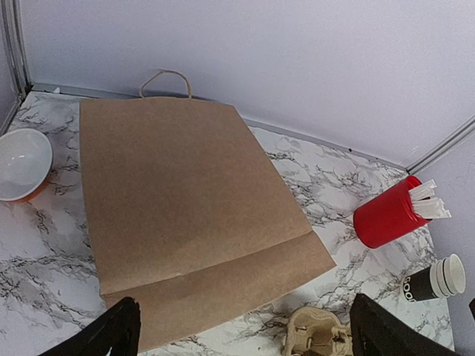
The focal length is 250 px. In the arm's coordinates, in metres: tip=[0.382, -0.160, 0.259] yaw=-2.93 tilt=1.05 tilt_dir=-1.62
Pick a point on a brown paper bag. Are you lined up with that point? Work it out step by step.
Brown paper bag: at (186, 208)
Going straight down, the gripper lands at: (184, 316)
Offset right in the image ≈ -0.004 m
Offset up in the image ≈ 0.109 m
Image right, in the arm's axes = (cos(yaw), sin(yaw)) = (cos(-2.93), sin(-2.93)) = (-0.978, -0.210)
Image up, in the arm's axes = (-sin(yaw), cos(yaw)) = (0.210, -0.978)
Move = offset right × image right + offset up × image up = -0.004 × (-0.978, -0.210) + 0.109 × (0.210, -0.978) = (0.027, -0.106) m
Target = tip + move = (0.382, -0.160) + (0.027, -0.106) = (0.409, -0.266) m
Length of the move = √(0.027² + (-0.106)²) = 0.109 m
Lined up (within 0.02 m)? 0.109 ≥ 0.02, so no
